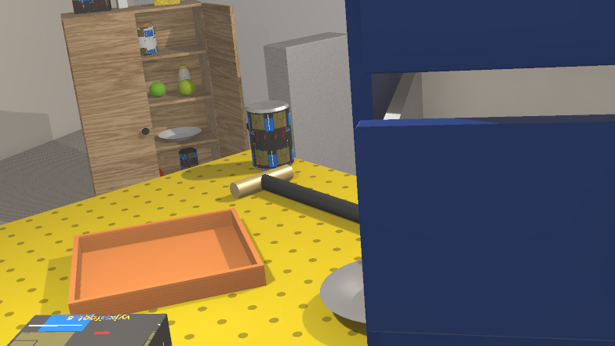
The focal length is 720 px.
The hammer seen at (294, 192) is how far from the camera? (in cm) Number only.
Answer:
109
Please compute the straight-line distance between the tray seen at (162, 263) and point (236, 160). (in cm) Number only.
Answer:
43
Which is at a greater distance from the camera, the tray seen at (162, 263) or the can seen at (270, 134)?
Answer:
can
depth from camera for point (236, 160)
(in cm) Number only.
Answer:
133
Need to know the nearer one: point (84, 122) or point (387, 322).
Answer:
point (387, 322)
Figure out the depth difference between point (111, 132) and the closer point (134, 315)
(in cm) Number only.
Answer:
210
